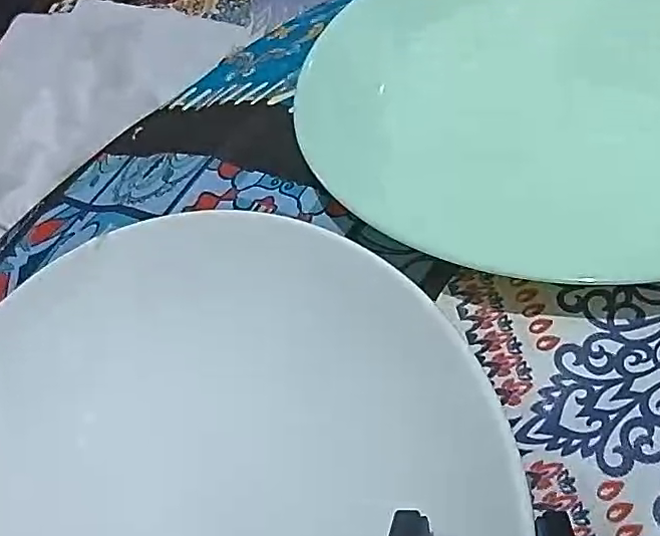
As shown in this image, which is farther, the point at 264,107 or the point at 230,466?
the point at 264,107

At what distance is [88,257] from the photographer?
6.95 inches

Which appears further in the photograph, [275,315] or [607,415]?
[275,315]

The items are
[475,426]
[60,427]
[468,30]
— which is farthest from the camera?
[468,30]

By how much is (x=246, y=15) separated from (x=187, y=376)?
48.1 cm

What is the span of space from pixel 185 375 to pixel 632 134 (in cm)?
14.3

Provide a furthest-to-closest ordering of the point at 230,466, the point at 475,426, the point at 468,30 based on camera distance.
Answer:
the point at 468,30, the point at 230,466, the point at 475,426

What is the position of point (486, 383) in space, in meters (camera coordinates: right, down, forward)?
(0.031, 0.023, 0.119)

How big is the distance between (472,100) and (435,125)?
17 millimetres

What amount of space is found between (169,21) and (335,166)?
442mm

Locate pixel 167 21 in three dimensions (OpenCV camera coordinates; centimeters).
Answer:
(-15.9, -23.1, 53.5)

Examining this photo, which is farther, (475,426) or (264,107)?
(264,107)

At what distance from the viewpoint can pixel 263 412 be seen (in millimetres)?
142

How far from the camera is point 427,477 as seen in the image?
11.6 cm

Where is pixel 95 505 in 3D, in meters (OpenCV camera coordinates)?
(-0.065, 0.059, 0.149)

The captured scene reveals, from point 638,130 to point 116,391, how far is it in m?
0.167

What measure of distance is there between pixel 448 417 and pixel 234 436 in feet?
0.175

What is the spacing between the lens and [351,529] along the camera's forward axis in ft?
0.393

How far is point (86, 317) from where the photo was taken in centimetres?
17.1

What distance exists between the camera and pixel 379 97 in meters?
0.199

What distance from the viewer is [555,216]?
0.153 m

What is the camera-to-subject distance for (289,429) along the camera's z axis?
138 millimetres

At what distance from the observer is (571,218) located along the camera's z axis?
15.1cm
